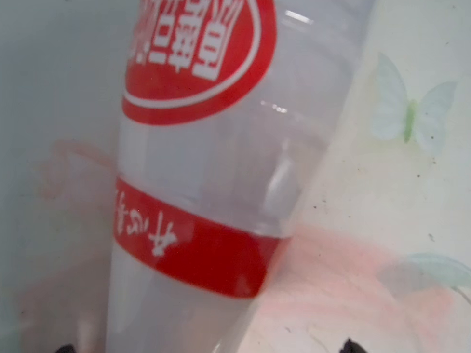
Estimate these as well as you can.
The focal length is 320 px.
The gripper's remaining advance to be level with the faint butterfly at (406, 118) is 6.6 centimeters.
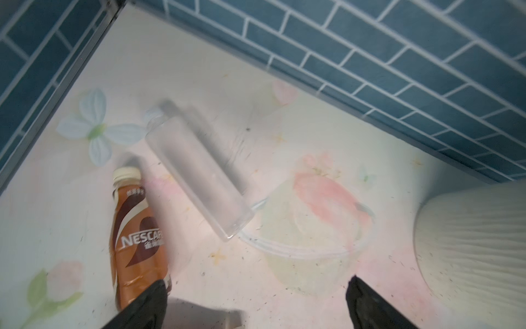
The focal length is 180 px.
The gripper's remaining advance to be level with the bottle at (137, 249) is 9.5 centimeters.
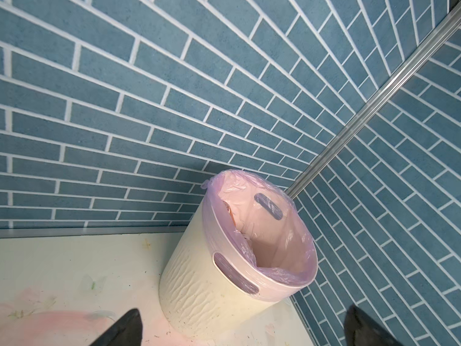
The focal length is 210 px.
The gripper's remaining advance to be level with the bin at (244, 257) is 16.7 centimeters.
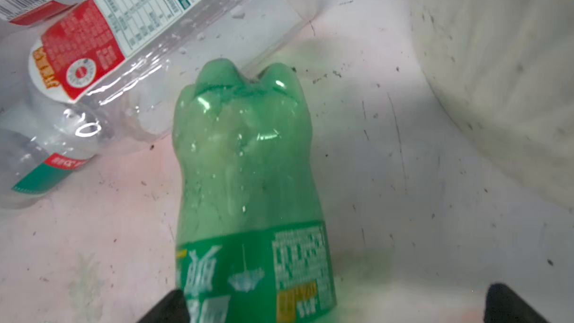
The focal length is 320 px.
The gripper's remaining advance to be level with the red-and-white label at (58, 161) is 7.2 centimeters.
